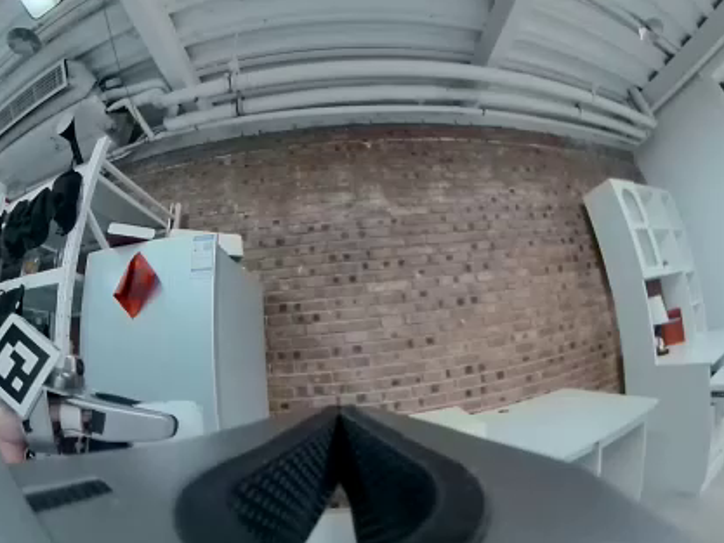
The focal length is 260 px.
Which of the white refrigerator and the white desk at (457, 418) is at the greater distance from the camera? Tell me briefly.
I think the white desk.
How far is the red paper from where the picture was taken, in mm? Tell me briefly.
About 648 mm.
